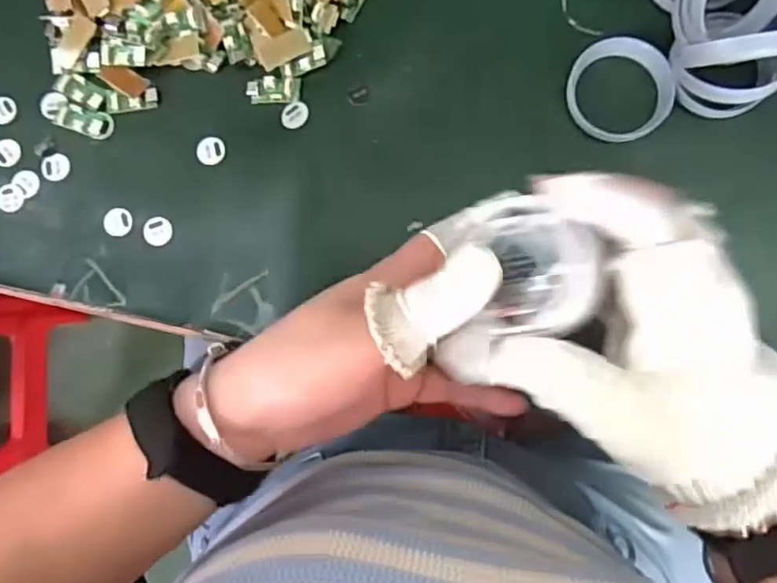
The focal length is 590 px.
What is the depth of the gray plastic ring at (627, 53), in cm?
35.2
